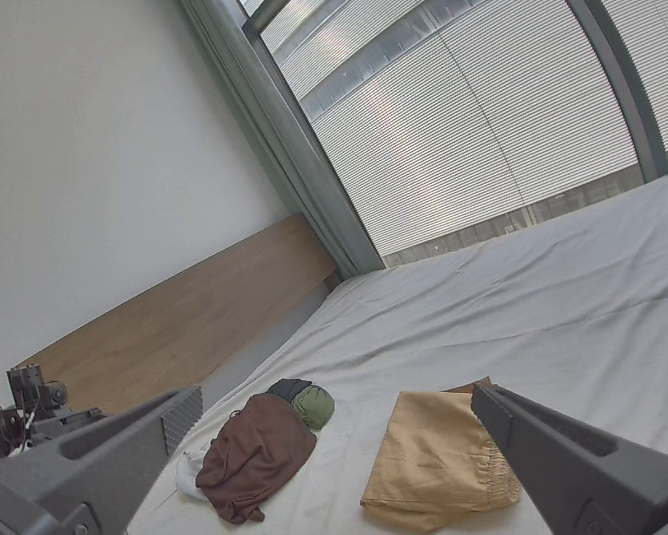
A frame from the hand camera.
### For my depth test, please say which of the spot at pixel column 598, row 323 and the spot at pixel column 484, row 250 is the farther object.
the spot at pixel column 484, row 250

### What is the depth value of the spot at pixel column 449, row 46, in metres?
0.993 m

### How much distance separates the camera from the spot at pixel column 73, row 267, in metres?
0.813 m

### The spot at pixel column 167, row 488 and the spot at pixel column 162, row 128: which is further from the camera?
the spot at pixel column 162, row 128

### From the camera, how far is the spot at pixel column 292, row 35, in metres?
1.333 m

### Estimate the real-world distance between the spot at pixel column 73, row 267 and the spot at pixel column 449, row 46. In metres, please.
1.731 m

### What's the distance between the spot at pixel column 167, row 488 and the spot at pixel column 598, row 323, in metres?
1.090 m

